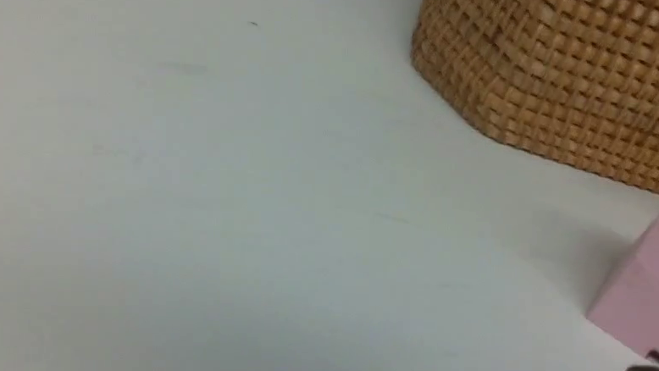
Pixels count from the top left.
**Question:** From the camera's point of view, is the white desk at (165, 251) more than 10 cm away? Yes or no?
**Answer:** yes

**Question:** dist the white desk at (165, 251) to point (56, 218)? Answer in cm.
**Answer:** They're about 3.4 cm apart.

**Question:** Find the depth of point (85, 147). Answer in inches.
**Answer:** The camera is 10.5 in from point (85, 147).

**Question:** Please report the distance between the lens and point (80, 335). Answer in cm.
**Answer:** It's 21.5 cm away.

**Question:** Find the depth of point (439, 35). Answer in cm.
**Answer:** Somewhere near 33.9 cm.

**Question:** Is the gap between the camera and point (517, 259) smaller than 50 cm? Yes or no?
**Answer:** yes

